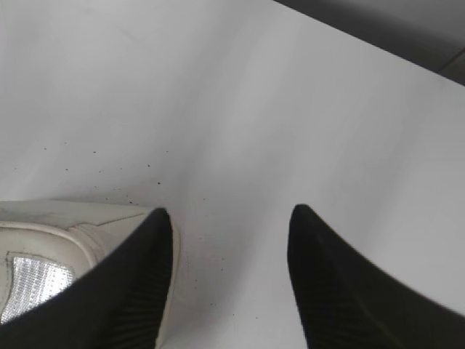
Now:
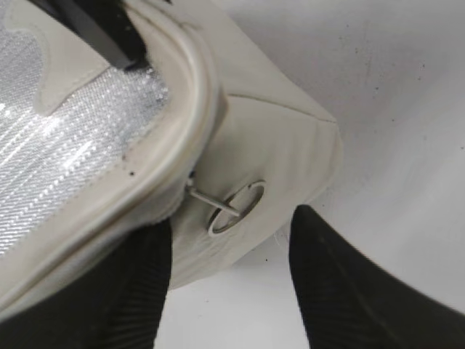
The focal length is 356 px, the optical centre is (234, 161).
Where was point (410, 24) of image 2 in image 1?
[226, 234]
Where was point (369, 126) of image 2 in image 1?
[213, 319]
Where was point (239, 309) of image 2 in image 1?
out of view
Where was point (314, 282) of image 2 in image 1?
on the gripper
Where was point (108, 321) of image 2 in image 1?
on the gripper
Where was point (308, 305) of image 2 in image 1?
on the gripper
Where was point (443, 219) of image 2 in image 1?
out of view
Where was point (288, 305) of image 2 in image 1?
out of view
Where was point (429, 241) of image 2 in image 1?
out of view
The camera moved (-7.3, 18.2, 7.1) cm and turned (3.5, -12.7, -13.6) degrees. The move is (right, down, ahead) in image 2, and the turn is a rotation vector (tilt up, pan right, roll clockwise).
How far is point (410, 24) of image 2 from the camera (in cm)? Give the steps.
Same point in image 1: (226, 234)
Lens distortion: small
Corrected for the turn = (226, 234) rotated by (-3.5, 12.7, 13.6) degrees = (285, 264)
Parallax in y = 264 − 24 = 240 px
Pixels from centre = 264 − 161 = 103 px
Depth = (focal length × move down − pixels from centre × move ahead) ÷ parallax = (356 × 18.2 − 103 × 7.1) ÷ 240 = (6479.2 − 731.3) ÷ 240 = 5747.9 ÷ 240 = 23.9 cm
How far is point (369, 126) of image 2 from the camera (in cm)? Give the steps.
Same point in image 1: (213, 319)
Lens distortion: small
Corrected for the turn = (213, 319) rotated by (-3.5, 12.7, 13.6) degrees = (252, 345)
Parallax in y = 345 − 126 = 219 px
Pixels from centre = 345 − 161 = 184 px
Depth = (focal length × move down − pixels from centre × move ahead) ÷ parallax = (356 × 18.2 − 184 × 7.1) ÷ 219 = (6479.2 − 1306.4) ÷ 219 = 5172.8 ÷ 219 = 23.6 cm
